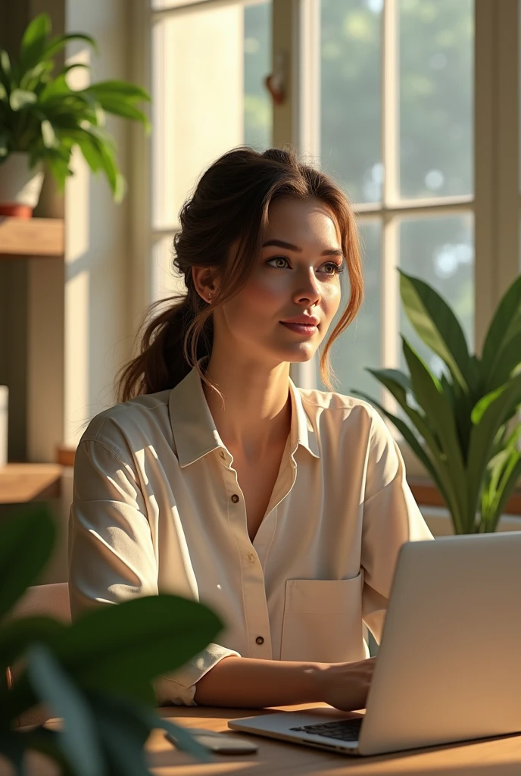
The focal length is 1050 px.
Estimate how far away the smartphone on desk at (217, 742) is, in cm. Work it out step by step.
Edges: (164, 734), (258, 749)
True span ≈ 10.3 cm
Span in pixels = √((258 − 164)² + (749 − 734)²) = 95 px
Depth = focal length × true span / span in pixels = 1050 × 10.3 / 95 = 113.8 cm
